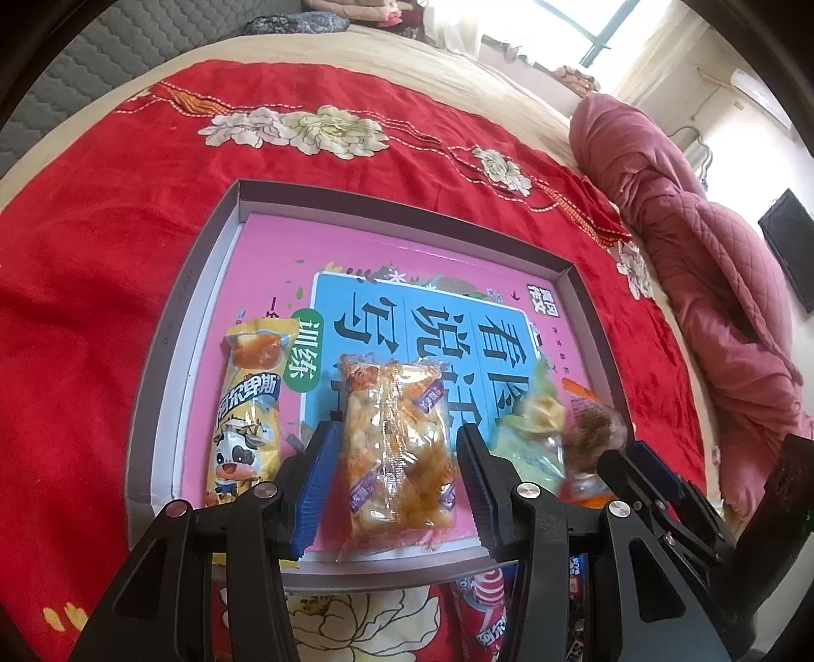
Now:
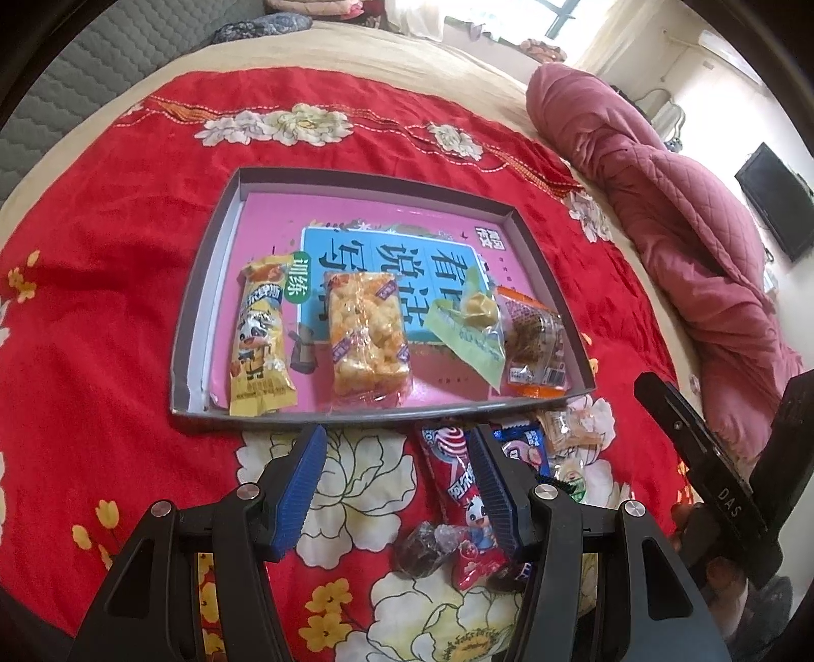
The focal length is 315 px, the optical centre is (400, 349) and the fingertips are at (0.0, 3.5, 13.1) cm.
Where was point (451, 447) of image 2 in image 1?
[487, 595]
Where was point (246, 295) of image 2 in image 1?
[229, 385]
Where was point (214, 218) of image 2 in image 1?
[198, 247]
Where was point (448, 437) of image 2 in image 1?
[485, 582]
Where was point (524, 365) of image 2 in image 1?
[588, 477]
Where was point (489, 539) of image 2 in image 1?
out of view
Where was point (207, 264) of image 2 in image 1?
[182, 316]
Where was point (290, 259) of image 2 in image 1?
[294, 325]
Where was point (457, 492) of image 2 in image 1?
[486, 639]
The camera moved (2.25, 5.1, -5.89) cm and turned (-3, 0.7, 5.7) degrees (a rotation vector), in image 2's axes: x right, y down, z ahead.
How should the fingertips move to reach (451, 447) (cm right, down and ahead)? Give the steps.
In image 1: (487, 595)
Lens distortion: too large to triangulate
Depth ≈ 18.1 cm
Right of the camera ≈ 3.0 cm
Down from the camera ≈ 5.9 cm
Offset = (right, down, depth) - fingertips = (3.0, 5.9, 18.1) - (0.0, 3.5, 13.1) = (3.0, 2.4, 5.0) cm
Between the fingers? no
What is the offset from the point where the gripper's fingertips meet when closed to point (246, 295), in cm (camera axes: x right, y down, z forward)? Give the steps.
In image 1: (229, 385)
Lens distortion: too large to triangulate
Depth ≈ 18.0 cm
Right of the camera ≈ -9.7 cm
Down from the camera ≈ -3.4 cm
Offset = (right, down, depth) - fingertips = (-9.7, -3.4, 18.0) - (0.0, 3.5, 13.1) = (-9.7, -6.9, 4.9) cm
Between the fingers? no
